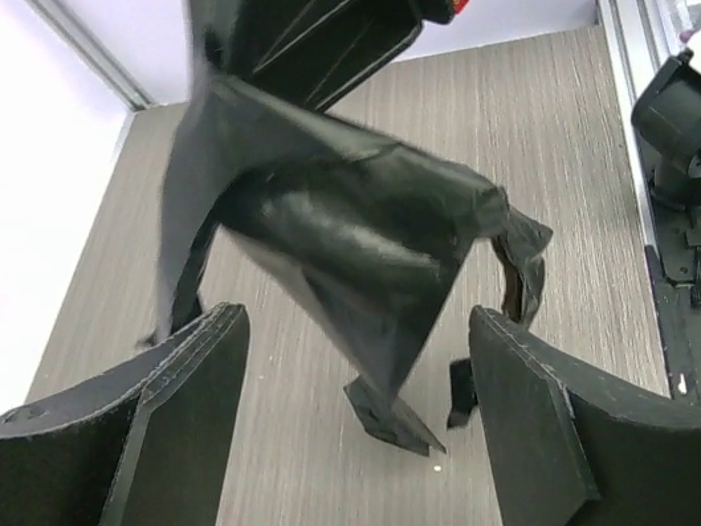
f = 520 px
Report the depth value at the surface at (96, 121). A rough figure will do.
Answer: 82 centimeters.
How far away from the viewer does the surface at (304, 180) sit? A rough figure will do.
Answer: 13 centimeters.
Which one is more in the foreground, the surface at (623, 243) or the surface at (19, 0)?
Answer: The surface at (623, 243).
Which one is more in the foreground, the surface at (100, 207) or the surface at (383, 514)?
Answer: The surface at (383, 514).
